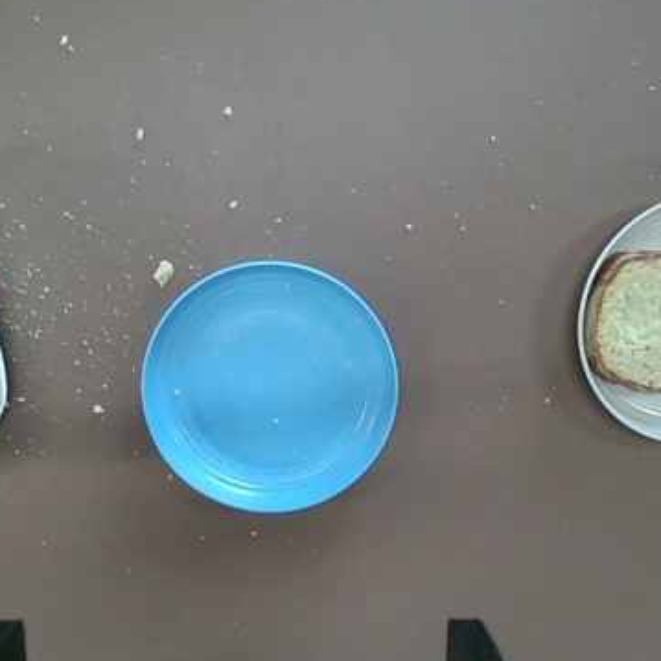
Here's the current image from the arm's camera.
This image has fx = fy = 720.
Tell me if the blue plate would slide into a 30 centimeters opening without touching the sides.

Yes

